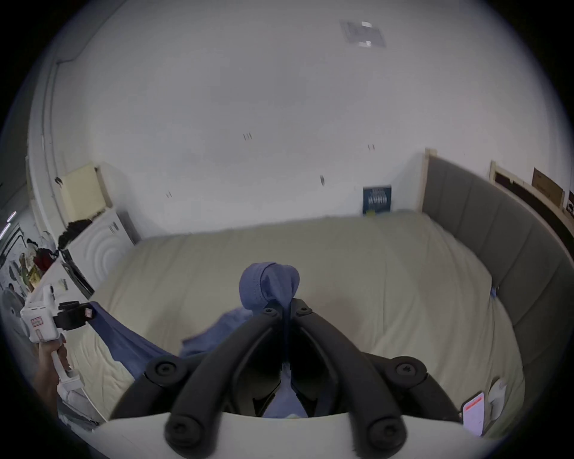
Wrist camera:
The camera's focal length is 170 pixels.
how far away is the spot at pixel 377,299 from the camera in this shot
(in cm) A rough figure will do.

42 centimeters

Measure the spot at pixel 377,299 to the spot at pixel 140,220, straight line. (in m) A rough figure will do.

1.67 meters

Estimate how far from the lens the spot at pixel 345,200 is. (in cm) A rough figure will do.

90 centimeters

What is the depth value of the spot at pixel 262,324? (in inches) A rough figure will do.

3 inches

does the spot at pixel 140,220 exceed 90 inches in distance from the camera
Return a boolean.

false

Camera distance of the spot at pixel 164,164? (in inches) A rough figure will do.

33 inches

